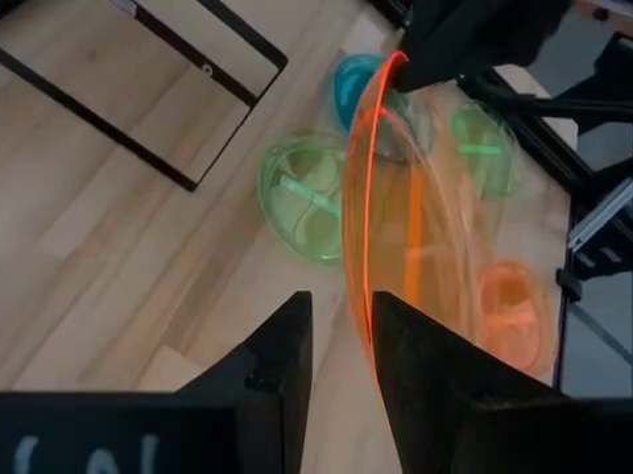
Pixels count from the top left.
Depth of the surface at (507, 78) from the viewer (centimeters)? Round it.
Approximately 73 centimeters
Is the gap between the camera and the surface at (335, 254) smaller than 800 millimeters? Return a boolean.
True
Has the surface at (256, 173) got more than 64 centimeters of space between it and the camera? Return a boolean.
False
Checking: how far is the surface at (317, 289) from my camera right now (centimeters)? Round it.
Approximately 42 centimeters
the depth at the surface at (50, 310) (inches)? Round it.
Approximately 12 inches
